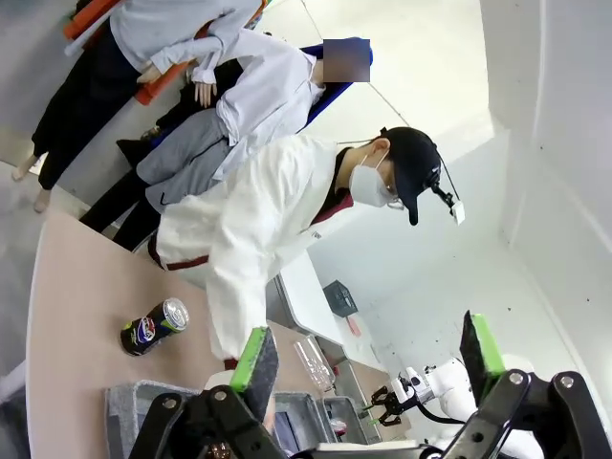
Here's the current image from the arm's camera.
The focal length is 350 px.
Say how far the surface at (250, 390) is from the surface at (485, 315). approx. 3.68 m
In terms of depth, which comes first from the camera: the surface at (375, 226) or the surface at (485, 315)? the surface at (375, 226)
Tell me if the surface at (41, 361) is nearer to the camera than 0.2 m. (yes/no) no
The surface at (363, 348) is how far from the camera? approx. 2.53 m
The surface at (168, 416) — depth? approx. 0.09 m
Compare the depth of the surface at (507, 262) and the surface at (250, 390); which is closer to the camera? the surface at (250, 390)
